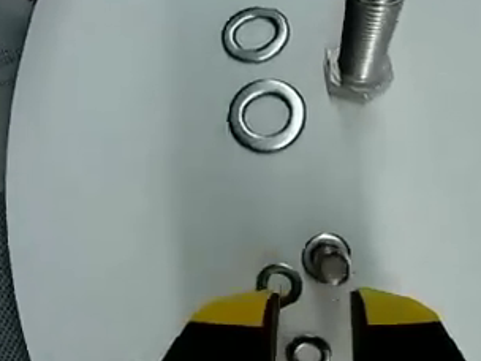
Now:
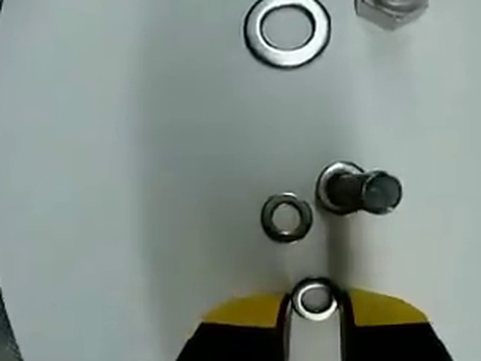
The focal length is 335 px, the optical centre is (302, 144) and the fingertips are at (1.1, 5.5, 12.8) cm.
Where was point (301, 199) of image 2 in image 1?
[290, 268]
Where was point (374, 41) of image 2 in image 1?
[347, 118]
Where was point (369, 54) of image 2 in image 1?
[343, 131]
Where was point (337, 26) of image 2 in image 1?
[312, 107]
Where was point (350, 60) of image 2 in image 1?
[327, 139]
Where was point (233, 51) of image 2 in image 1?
[220, 141]
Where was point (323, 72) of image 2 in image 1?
[303, 152]
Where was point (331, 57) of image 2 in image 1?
[309, 138]
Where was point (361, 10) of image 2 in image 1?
[332, 90]
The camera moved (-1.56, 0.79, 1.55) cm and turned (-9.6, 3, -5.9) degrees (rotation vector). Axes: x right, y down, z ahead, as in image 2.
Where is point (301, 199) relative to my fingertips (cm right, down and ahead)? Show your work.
Match in image 1: (290, 268)
Lens distortion: small
With the camera's turn undone = (290, 268) rotated by (9.6, -3, 5.9) degrees = (264, 205)
Disparity in x = 264 - 301 = -37 px
Pixels from centre = 264 - 302 = -38 px
Depth = (focal length × move right - pixels from centre × move ahead) / disparity = (335 × (-1.56) - (-38) × 1.55) / (-37) = (-522.6 - (-58.9)) / (-37) = -463.7 / (-37) = 12.5 cm
Right of the camera = (x - centre x) × depth / focal length = (301 - 302) × 12.5 / 335 = 0.0 cm
Down from the camera = (y - centre y) × depth / focal length = (199 - 144) × 12.5 / 335 = 2.1 cm
Offset = (right, down, depth) - fingertips = (0.0, 2.1, 12.5) - (1.1, 5.5, 12.8) = (-1.1, -3.4, -0.3) cm
Would the fingertips close on that exact spot? no
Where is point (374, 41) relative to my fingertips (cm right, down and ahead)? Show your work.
Match in image 1: (347, 118)
Lens distortion: too large to triangulate
Depth by eye ≈ 13.6 cm
Right of the camera ≈ 3.1 cm
Down from the camera ≈ -4.4 cm
Offset = (right, down, depth) - fingertips = (3.1, -4.4, 13.6) - (1.1, 5.5, 12.8) = (2.0, -9.9, 0.8) cm
Would the fingertips close on that exact spot? no
